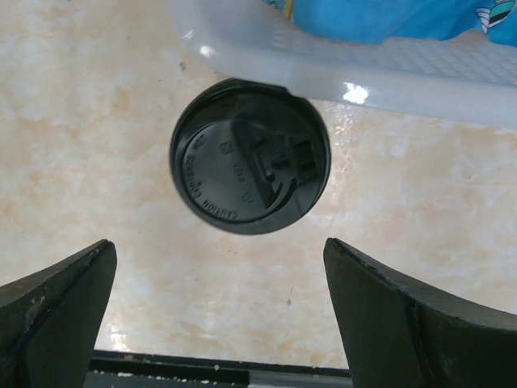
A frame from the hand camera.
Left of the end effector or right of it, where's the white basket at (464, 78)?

From what I can see, right.

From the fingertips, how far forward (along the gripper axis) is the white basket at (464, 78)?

Close to 0.064 metres.

